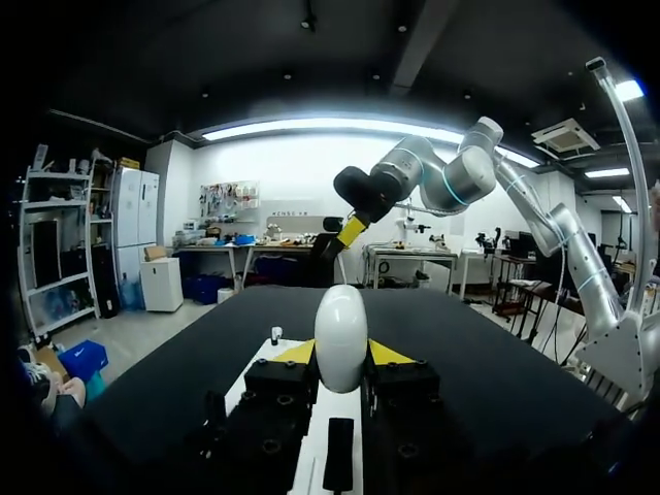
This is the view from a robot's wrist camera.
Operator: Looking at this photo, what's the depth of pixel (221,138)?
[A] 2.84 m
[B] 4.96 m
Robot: [A]
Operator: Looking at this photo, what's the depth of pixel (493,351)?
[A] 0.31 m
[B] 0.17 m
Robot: [A]
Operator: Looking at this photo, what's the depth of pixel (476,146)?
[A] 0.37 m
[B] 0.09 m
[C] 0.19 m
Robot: [A]
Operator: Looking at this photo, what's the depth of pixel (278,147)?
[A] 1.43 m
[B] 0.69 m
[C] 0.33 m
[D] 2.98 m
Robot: [D]
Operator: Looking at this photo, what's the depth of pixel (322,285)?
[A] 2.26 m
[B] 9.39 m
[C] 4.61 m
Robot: [A]
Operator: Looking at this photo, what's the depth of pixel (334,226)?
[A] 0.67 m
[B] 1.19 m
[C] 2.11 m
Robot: [C]
